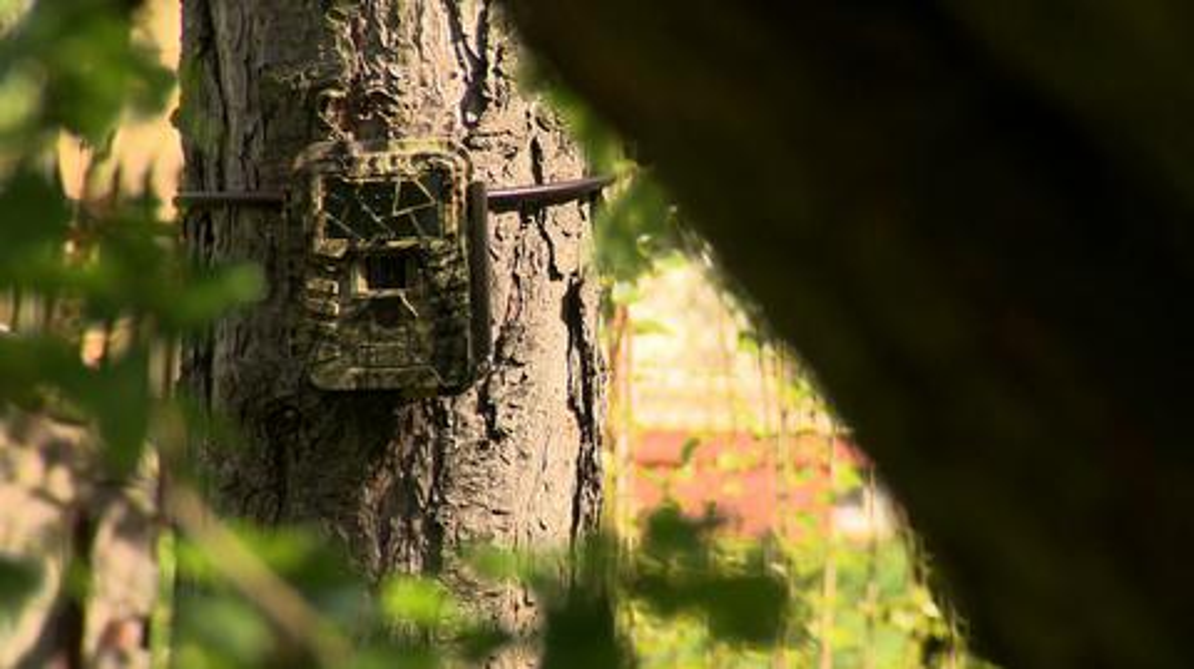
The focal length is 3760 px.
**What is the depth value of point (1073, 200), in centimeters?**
approximately 112.1cm

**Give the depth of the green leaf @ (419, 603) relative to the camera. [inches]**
approximately 50.8in

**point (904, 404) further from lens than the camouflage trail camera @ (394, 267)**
no

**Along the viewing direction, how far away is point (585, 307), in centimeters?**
approximately 211.6cm

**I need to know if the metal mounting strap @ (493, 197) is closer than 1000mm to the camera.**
no

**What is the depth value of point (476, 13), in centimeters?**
approximately 204.0cm

